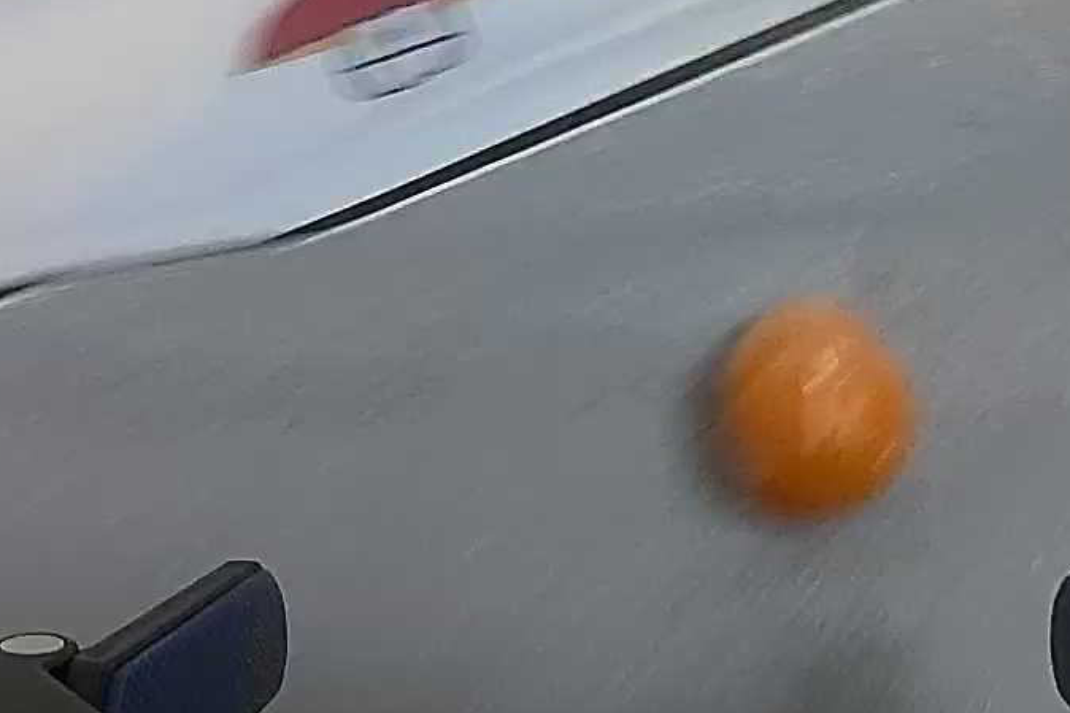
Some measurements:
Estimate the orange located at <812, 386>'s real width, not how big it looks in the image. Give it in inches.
1.4
